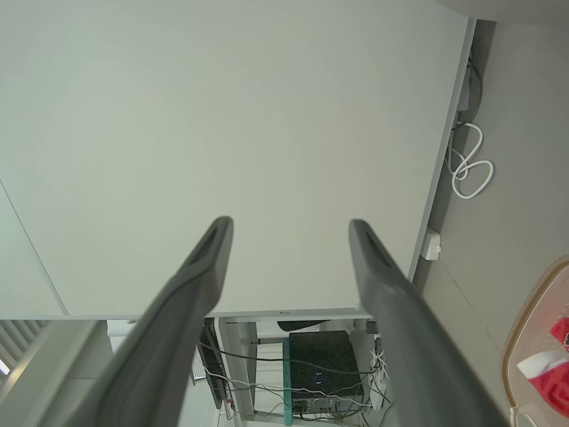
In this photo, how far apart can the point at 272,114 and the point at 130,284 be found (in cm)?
69.9

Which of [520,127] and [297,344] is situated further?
[297,344]

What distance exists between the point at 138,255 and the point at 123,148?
32.9 cm

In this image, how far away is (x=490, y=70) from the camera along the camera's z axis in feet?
2.082

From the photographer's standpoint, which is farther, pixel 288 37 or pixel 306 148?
pixel 306 148

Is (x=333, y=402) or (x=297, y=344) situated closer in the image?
(x=333, y=402)

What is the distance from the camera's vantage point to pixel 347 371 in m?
1.895

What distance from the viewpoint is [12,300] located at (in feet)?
3.086

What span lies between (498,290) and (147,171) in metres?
0.892

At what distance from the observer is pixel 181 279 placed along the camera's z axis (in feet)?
0.253

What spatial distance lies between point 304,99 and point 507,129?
0.450m

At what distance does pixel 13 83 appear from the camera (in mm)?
617

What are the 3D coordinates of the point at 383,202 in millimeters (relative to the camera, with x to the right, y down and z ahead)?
(279, -32, 806)

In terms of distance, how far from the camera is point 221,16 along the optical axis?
1.891 feet

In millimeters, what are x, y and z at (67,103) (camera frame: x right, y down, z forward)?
(-488, -248, 646)

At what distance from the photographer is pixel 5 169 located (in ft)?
2.332

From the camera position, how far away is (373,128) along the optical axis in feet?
2.294
